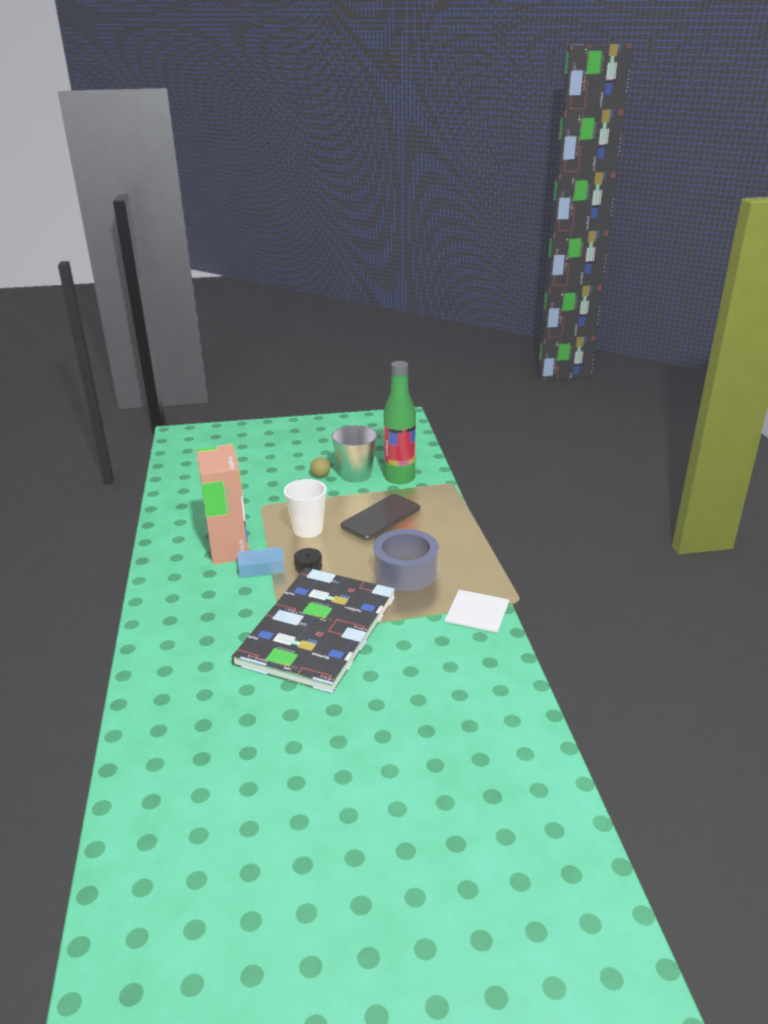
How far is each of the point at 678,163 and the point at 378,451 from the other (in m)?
2.830

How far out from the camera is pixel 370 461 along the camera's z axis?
5.241ft

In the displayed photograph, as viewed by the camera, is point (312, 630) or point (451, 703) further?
point (312, 630)

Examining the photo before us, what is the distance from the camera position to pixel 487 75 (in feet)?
13.312

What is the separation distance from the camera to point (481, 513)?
2995 millimetres

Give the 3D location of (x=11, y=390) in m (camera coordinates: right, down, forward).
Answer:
(-1.768, -0.577, 3.993)

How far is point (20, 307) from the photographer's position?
16.649 feet

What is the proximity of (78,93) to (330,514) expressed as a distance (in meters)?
2.478

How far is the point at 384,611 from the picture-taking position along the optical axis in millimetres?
1267

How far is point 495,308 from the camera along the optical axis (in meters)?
4.593

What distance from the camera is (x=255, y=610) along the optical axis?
127.9 cm

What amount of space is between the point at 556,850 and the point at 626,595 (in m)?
1.757

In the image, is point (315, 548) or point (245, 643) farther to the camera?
point (315, 548)

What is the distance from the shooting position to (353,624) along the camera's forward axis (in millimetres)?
1217

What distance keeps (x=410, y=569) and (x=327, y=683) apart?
0.251 meters

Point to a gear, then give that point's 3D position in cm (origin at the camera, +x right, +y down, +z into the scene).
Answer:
[307,559], at (-12.3, 7.6, 134.8)

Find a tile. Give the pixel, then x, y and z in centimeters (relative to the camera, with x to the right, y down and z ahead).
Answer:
(477, 611), at (14.0, 14.9, 126.1)

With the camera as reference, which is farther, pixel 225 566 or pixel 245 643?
pixel 225 566

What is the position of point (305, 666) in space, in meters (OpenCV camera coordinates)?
(-0.107, 0.210, 1.142)
